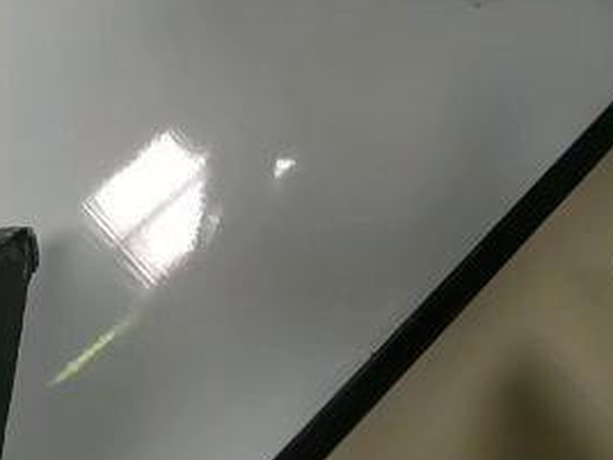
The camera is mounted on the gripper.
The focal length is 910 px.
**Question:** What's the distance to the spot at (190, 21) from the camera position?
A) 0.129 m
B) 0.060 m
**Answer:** A

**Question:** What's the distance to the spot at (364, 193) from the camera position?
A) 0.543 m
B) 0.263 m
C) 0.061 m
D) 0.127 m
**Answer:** D

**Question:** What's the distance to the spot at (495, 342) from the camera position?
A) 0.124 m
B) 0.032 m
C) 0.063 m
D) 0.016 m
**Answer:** A

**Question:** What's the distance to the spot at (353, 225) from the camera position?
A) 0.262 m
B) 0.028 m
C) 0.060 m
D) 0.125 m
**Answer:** D

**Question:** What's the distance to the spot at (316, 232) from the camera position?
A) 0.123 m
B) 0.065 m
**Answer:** A

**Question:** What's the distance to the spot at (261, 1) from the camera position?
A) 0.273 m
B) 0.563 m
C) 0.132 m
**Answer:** C

